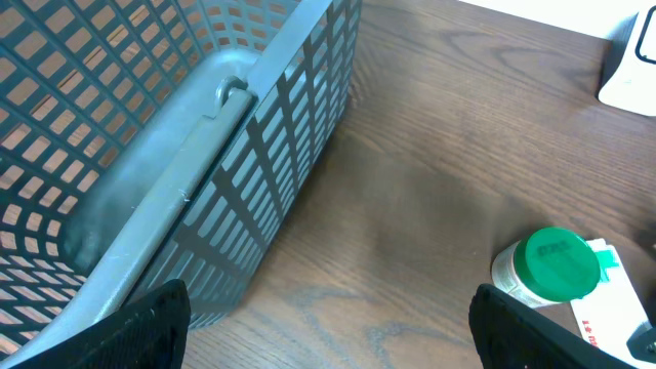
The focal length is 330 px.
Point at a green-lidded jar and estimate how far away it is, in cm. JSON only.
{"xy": [545, 270], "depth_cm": 29.7}
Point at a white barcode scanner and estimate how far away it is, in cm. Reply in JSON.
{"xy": [627, 91], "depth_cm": 44.0}
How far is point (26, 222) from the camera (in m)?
0.359
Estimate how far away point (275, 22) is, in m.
0.425
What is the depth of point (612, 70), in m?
0.451
